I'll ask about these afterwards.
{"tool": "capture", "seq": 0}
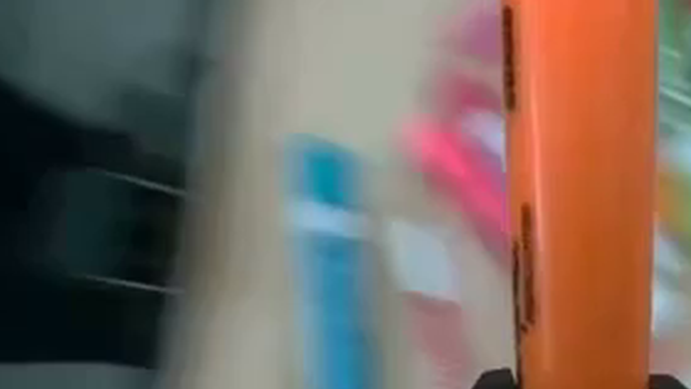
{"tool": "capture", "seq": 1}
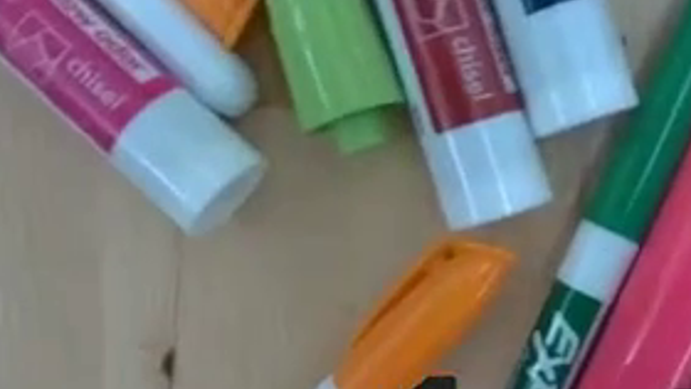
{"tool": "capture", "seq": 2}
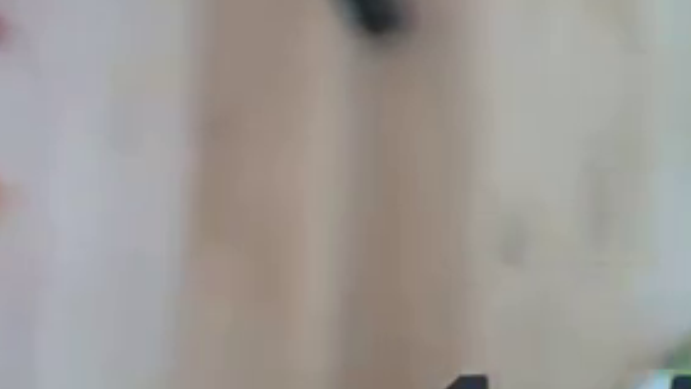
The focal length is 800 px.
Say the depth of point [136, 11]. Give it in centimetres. 25.9
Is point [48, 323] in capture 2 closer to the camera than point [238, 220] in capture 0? yes
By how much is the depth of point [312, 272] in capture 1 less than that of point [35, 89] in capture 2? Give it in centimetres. 11.4
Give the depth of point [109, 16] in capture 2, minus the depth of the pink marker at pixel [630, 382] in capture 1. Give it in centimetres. 13.7
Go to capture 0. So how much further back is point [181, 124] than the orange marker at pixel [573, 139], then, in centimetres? 29.0
